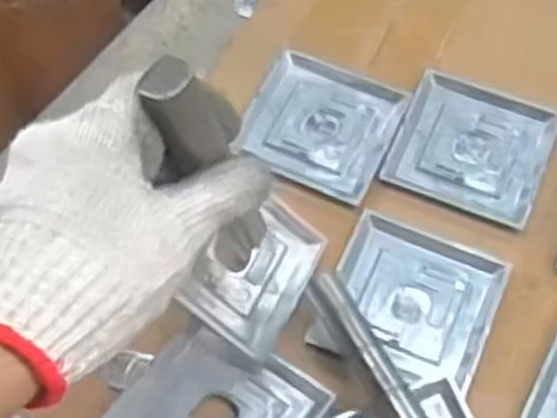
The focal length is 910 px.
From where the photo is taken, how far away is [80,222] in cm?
34.7

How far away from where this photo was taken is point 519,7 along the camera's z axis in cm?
61.2

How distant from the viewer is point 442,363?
0.482 metres

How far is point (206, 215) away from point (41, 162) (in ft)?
0.235

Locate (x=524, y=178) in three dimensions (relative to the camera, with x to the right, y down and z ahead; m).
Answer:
(0.147, -0.018, 0.540)

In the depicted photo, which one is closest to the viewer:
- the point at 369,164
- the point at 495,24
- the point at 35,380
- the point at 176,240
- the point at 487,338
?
the point at 35,380

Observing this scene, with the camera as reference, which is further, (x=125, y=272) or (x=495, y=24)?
(x=495, y=24)

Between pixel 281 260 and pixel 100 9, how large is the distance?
0.360 m

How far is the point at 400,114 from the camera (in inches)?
22.24

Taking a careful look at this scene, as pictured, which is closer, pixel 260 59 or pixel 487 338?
pixel 487 338

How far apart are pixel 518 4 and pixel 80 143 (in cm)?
37.2

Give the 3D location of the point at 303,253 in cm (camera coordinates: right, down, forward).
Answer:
(1.4, 2.5, 51.0)

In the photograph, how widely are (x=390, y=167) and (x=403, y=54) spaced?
9.1cm

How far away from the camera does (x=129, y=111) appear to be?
372 mm

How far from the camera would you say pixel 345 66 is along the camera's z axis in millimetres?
589

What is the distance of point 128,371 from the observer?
0.485m

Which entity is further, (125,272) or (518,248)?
(518,248)

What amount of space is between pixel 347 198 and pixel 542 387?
153 millimetres

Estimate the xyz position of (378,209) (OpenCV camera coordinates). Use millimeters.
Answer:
(58, 0, 531)

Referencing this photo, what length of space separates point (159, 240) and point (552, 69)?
0.332 meters

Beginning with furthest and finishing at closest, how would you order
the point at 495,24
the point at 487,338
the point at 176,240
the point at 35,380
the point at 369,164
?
the point at 495,24
the point at 369,164
the point at 487,338
the point at 176,240
the point at 35,380

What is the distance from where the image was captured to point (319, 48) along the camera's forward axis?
0.596 metres

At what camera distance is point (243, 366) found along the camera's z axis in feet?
1.581
